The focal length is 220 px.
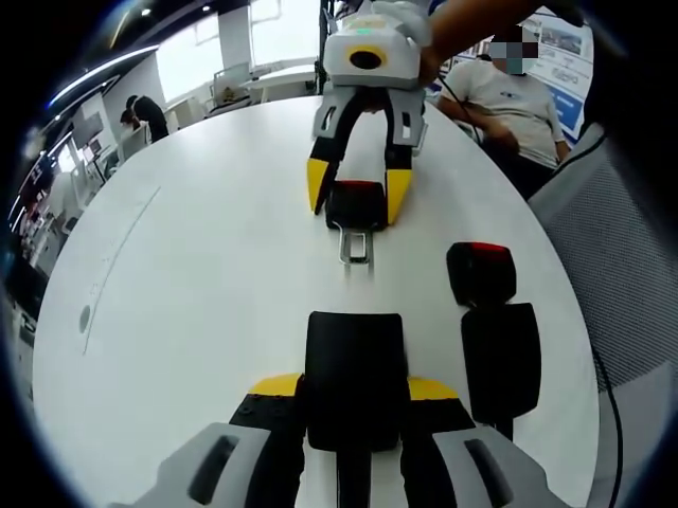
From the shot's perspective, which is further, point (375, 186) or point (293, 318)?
point (375, 186)

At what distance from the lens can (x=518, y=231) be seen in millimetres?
196

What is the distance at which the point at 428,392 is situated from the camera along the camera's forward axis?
85 millimetres

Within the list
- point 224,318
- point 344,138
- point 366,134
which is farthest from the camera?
point 366,134

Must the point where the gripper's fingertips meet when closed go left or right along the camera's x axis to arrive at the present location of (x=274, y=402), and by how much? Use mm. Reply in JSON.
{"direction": "left", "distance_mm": 34}

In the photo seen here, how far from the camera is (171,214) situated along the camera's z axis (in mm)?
215

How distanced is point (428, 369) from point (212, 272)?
0.594 feet

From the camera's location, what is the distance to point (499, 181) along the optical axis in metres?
0.254

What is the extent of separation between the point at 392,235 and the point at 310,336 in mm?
116

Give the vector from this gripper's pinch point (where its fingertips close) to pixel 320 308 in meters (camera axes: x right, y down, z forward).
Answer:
(-0.023, -0.034, 0.033)

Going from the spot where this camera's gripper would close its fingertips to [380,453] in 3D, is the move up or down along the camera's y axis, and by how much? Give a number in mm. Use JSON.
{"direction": "down", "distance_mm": 45}

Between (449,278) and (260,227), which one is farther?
(260,227)

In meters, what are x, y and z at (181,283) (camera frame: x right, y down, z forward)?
(-0.149, 0.010, 0.159)

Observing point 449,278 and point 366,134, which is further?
point 366,134

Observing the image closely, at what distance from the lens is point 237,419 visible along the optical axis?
6.3 cm

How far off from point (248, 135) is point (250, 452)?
46.2cm

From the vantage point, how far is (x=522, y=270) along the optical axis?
166 millimetres

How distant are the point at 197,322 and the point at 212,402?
2.46 inches

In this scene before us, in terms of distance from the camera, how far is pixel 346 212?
0.180 meters

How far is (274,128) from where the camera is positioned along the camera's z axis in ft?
1.150

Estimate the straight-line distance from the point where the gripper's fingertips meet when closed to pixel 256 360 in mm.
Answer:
64

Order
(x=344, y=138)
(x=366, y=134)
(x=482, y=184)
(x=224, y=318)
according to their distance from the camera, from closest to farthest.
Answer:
(x=224, y=318), (x=344, y=138), (x=482, y=184), (x=366, y=134)

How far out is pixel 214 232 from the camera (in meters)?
0.192

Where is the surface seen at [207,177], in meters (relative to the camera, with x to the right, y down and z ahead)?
(-0.208, -0.139, 0.258)

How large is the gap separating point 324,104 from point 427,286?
0.190 meters

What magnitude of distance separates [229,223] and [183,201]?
116mm

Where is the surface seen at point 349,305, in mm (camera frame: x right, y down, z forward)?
(0, 22, 150)
